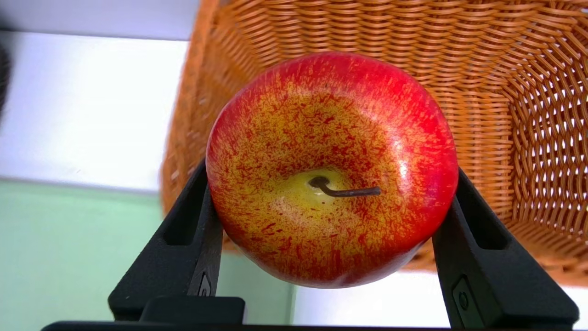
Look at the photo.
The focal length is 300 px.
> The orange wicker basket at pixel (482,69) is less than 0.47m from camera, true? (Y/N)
Y.
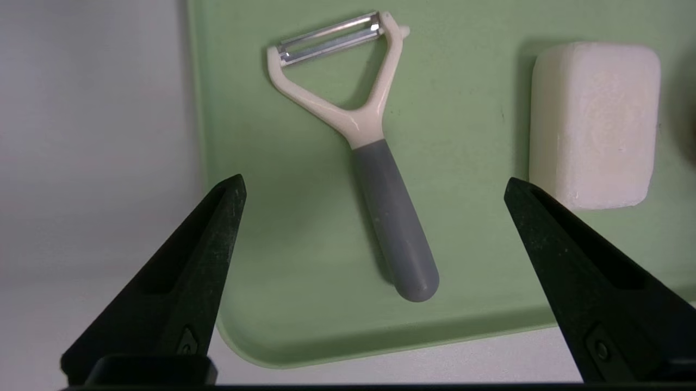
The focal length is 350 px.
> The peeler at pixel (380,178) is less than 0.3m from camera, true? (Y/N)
Y.
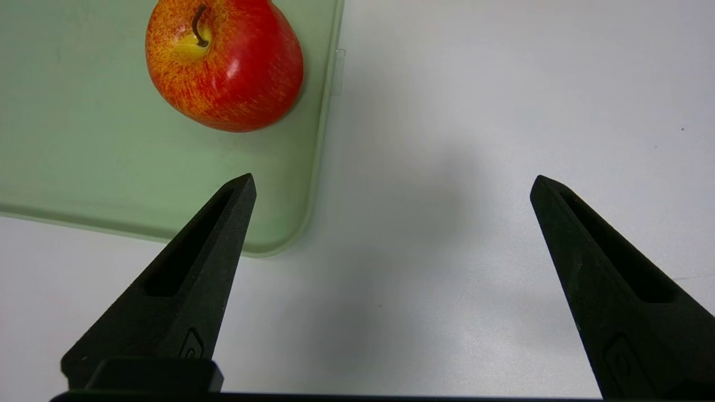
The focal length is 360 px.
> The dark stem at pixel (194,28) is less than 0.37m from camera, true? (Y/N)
Y.
